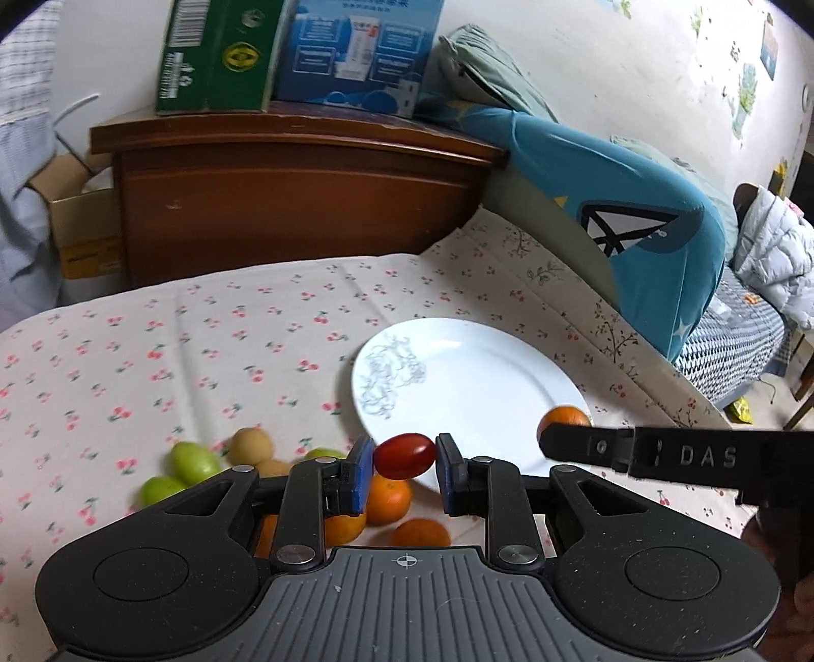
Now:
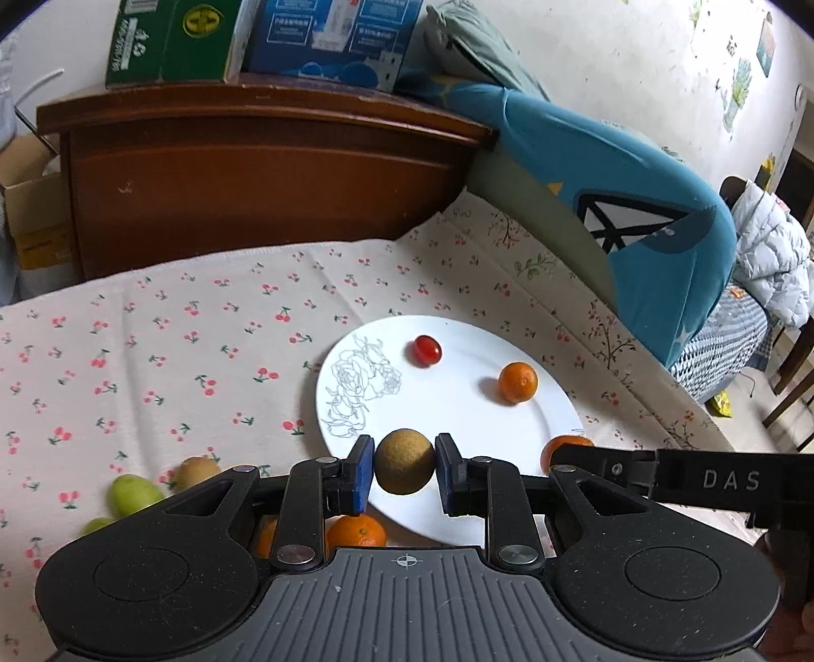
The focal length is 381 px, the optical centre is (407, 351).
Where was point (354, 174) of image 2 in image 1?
[381, 194]
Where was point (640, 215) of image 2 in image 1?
[636, 221]
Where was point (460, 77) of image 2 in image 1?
[474, 102]
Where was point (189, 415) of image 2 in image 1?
[239, 398]
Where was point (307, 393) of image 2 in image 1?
[344, 381]
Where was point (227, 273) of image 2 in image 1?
[269, 282]
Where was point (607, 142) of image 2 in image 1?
[605, 157]
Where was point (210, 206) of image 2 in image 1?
[252, 223]
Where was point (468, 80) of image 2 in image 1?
[481, 104]
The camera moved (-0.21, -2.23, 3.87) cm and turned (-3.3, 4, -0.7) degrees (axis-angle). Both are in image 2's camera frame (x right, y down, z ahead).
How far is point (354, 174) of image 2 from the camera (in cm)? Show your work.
Same point in image 1: (381, 194)
Lens distortion: too large to triangulate
Depth ≈ 37.1 cm
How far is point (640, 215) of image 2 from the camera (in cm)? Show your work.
Same point in image 1: (636, 221)
Lens distortion: too large to triangulate
Depth ≈ 27.0 cm
